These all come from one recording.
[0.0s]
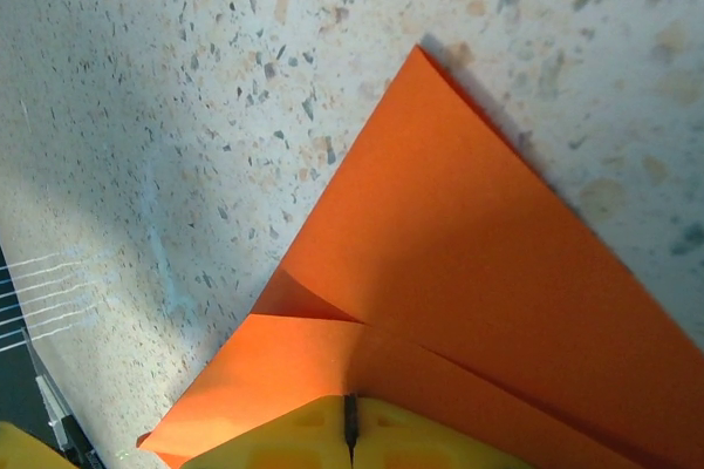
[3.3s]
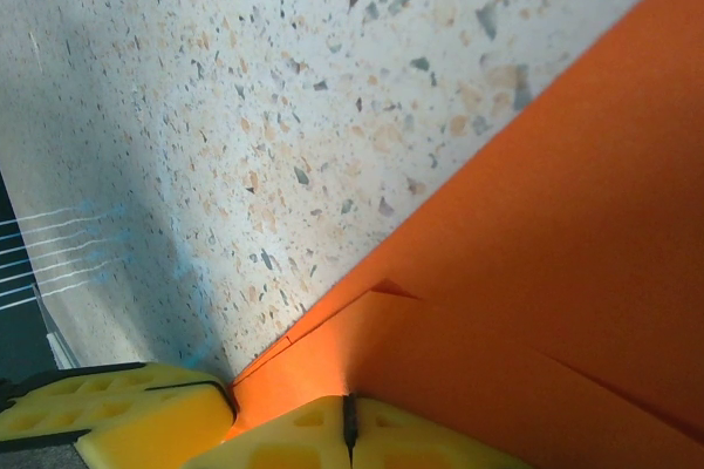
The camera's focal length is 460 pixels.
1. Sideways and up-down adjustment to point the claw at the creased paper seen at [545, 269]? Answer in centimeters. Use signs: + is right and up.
[2.2, 4.7]
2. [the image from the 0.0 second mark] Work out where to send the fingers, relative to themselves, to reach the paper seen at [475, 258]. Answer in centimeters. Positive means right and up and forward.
[1.6, 4.4, -1.3]
